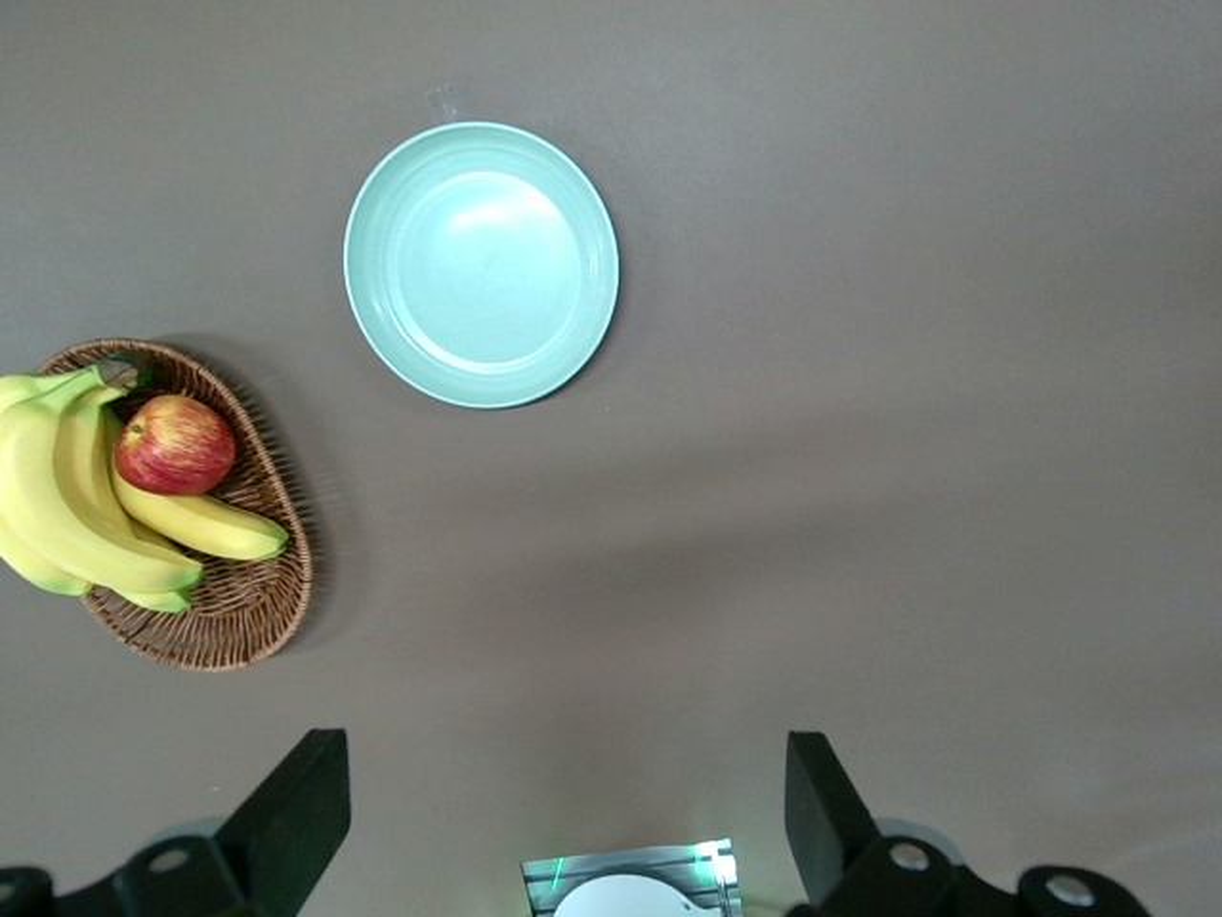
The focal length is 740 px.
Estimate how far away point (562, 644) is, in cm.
62.2
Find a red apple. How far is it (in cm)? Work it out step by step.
Location: (176, 447)
Opposite edges: (155, 491), (200, 402)
Span in the image = √((200 - 155)² + (491 - 402)²) = 100 px
True span ≈ 7.2 cm
Depth = focal length × true span / span in the image = 740 × 7.2 / 100 = 53.3 cm
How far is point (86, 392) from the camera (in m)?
0.518
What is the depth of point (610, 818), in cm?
66.4
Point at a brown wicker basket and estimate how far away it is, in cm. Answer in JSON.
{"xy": [249, 610], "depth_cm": 62.1}
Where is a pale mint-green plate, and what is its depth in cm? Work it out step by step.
Location: (482, 258)
Opposite edges: (481, 123), (481, 407)
Span in the image = 407 - 123 = 284 px
True span ≈ 19.8 cm
Depth = focal length × true span / span in the image = 740 × 19.8 / 284 = 51.6 cm
